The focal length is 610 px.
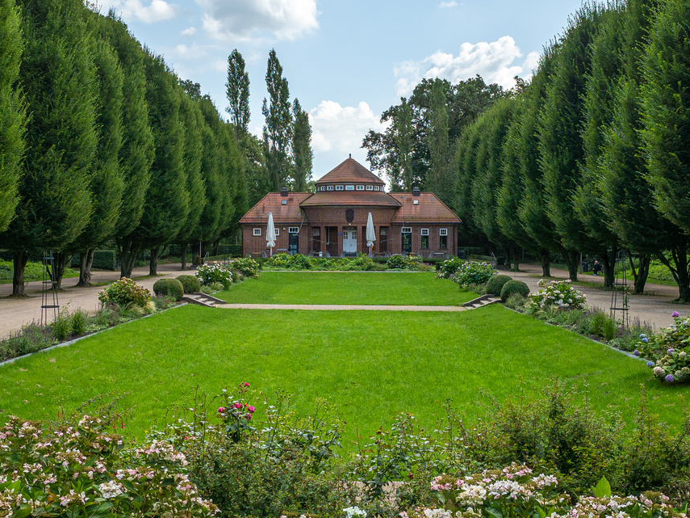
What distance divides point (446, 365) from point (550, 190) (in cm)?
1709

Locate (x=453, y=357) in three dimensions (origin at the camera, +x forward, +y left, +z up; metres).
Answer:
(11.37, -2.02, -1.86)

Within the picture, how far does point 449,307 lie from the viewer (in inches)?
775

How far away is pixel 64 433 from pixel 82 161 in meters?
19.8

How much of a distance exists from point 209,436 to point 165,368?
6.67 m

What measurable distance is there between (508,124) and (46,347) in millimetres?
31902

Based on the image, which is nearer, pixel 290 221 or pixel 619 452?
pixel 619 452

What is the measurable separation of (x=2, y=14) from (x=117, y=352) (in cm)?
1182

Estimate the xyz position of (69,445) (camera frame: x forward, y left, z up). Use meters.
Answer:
(3.15, 1.44, -0.98)

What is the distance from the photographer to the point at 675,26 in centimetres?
1640

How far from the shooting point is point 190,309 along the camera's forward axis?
18.2m

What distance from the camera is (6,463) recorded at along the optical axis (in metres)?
3.08

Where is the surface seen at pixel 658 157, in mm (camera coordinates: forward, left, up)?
(16230, -8325, 2670)

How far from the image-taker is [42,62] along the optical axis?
20574mm

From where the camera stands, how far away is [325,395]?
28.3 feet

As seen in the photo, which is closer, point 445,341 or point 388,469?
point 388,469

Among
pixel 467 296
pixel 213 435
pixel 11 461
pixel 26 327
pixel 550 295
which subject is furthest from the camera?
pixel 467 296

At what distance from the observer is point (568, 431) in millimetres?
4753

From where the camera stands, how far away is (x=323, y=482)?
378cm

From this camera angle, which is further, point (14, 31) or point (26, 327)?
point (14, 31)

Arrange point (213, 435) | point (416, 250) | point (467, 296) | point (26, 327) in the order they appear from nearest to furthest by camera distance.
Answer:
point (213, 435)
point (26, 327)
point (467, 296)
point (416, 250)

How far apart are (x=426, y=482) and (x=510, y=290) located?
16.9m

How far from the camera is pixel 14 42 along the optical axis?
58.2 ft
